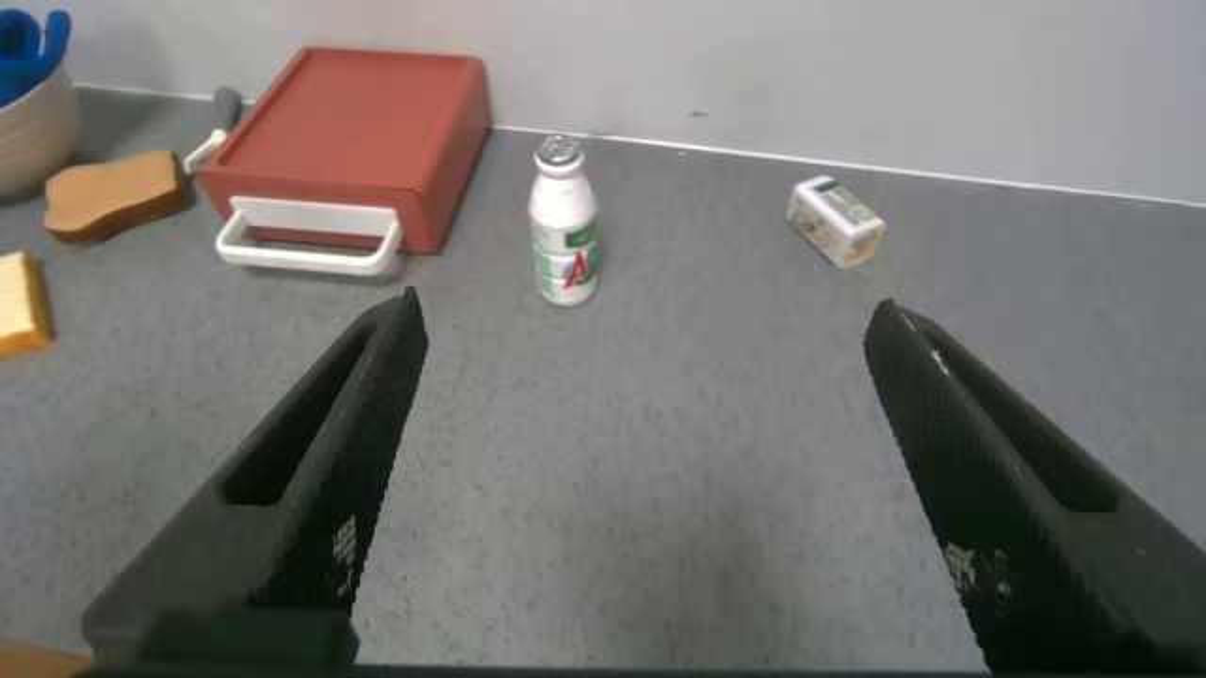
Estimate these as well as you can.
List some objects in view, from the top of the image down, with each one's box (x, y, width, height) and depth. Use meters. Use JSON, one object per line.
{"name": "knife with gray handle", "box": [183, 87, 58, 88], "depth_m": 0.684}
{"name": "white milk bottle", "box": [530, 136, 69, 171], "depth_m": 0.439}
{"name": "yellow bread piece", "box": [45, 151, 143, 92], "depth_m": 0.568}
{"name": "small white box", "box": [788, 175, 98, 92], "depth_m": 0.546}

